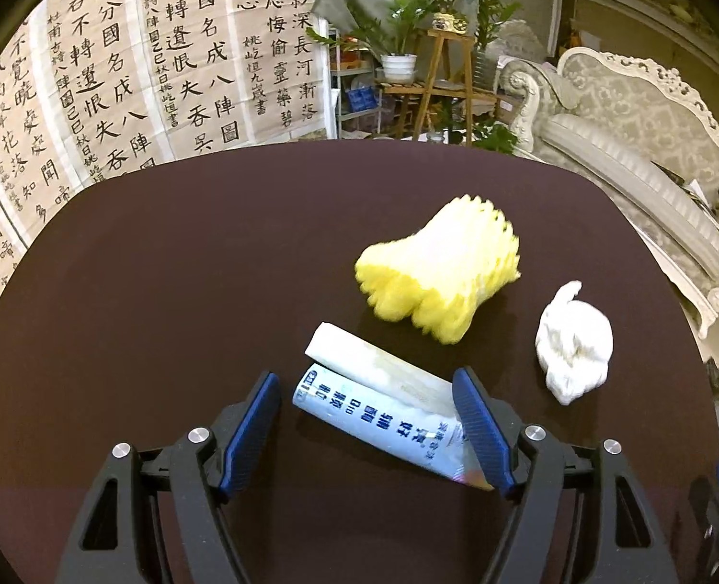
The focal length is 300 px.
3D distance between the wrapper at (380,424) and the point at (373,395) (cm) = 1.2
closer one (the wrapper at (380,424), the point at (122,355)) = wrapper at (380,424)
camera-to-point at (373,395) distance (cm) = 10.7
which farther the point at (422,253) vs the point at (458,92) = point at (458,92)
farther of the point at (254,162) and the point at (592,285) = point at (254,162)
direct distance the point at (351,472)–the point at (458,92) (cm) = 136.6
